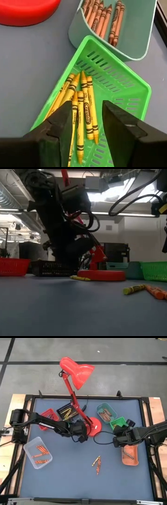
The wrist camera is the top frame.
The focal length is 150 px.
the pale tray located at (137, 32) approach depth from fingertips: 0.145 m
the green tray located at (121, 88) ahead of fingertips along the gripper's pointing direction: 0.101 m
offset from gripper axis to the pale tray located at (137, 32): right: 0.085 m and up: 0.048 m
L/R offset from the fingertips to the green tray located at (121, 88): right: 0.056 m
